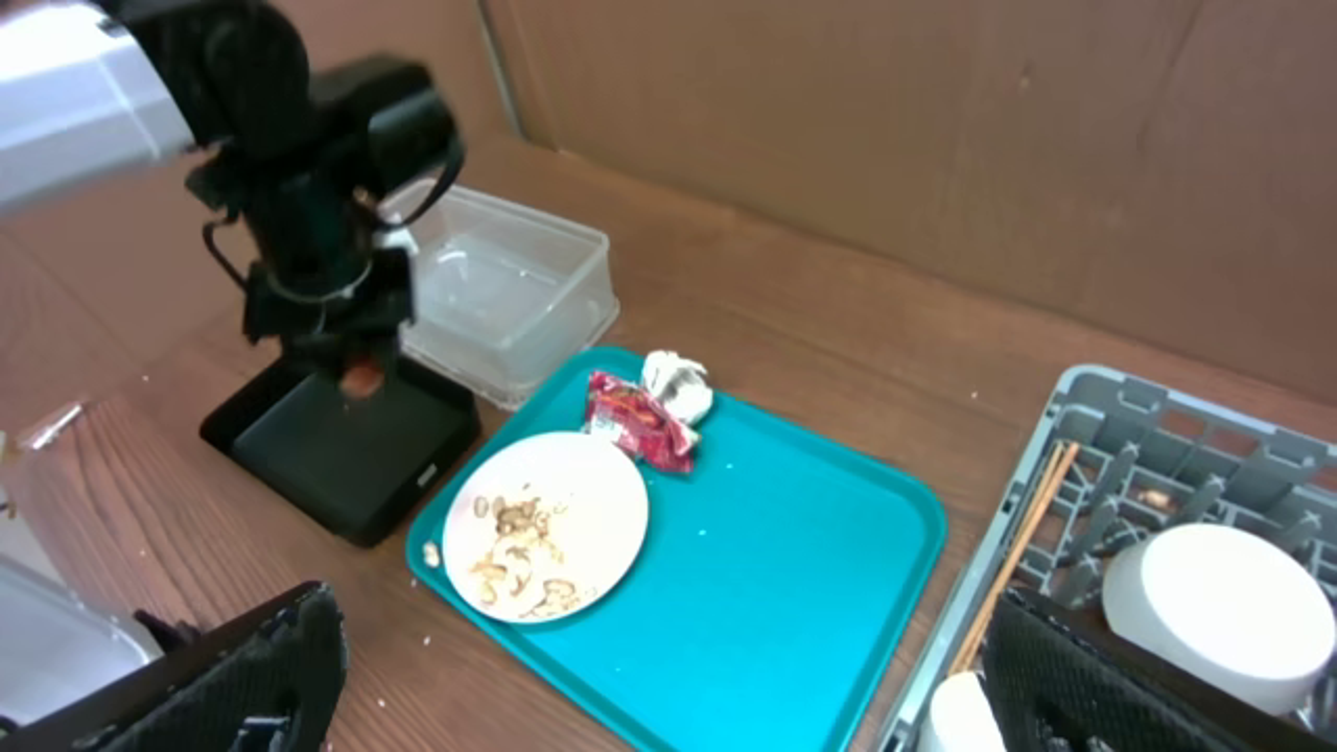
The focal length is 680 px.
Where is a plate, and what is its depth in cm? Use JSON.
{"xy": [550, 508], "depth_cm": 62.3}
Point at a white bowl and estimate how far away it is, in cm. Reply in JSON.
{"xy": [1214, 602], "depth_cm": 41.3}
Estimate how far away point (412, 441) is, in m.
0.713
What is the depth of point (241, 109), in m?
0.302
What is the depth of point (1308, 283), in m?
0.544
